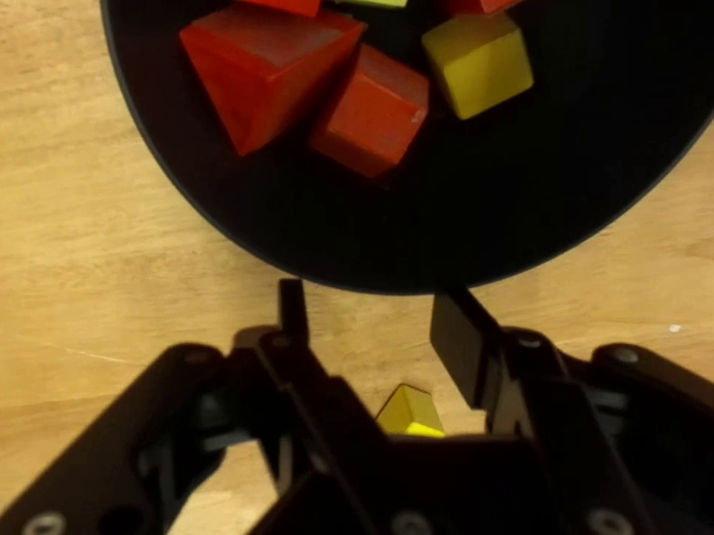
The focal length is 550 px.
Q1. Does the flatter red-orange block seen at x=371, y=121 come in wider than 70 millimeters? Return a boolean.
A1. False

Q2. Would the yellow block seen at x=474, y=45 have to shift to the right or to the left to be centred horizontally in the shot?
A2. left

Q3. Toward the yellow block seen at x=474, y=45, does the black bowl seen at x=517, y=177 need to move up or down in the image?
A3. up

Q4. Could you check if the red block seen at x=268, y=54 is to the left or right of the black bowl seen at x=517, y=177 in this image?
A4. left

Q5. Can you tell me if the flatter red-orange block seen at x=371, y=121 is right or left of the black bowl seen at x=517, y=177 in this shot?
A5. left

Q6. Compared to the red block seen at x=268, y=54, is the black bowl seen at x=517, y=177 down or up on screen?
A6. down

